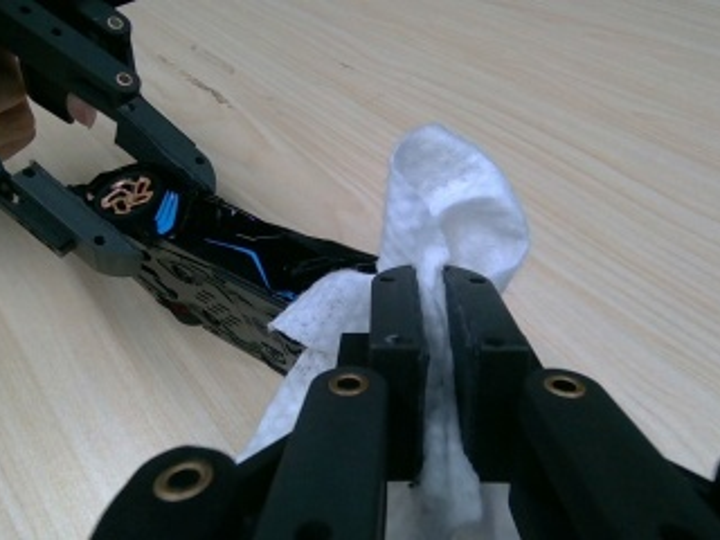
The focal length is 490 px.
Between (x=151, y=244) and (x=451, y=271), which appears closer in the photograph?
(x=451, y=271)

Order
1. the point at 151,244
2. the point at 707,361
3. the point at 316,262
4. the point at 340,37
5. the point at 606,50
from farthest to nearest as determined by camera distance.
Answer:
the point at 340,37
the point at 606,50
the point at 707,361
the point at 151,244
the point at 316,262

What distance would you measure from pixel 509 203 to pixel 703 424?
10.2 cm

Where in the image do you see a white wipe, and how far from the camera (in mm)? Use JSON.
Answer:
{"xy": [453, 192], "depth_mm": 146}

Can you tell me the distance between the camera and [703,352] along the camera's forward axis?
0.177 metres

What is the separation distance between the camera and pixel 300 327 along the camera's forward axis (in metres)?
0.109

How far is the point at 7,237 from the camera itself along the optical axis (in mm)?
248

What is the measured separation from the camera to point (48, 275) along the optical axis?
229 mm

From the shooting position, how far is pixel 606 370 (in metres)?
0.176

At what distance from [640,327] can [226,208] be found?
159 mm

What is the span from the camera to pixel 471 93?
0.299 metres

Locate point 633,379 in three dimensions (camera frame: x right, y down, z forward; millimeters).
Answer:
(99, 39, 172)

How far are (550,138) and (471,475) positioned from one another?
231mm

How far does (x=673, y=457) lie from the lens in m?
0.154

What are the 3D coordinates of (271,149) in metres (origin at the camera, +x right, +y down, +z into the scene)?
(-0.050, -0.068, 0.277)

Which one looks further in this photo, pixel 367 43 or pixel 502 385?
pixel 367 43

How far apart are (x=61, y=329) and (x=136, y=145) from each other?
0.091 meters

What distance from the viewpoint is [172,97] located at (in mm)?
321
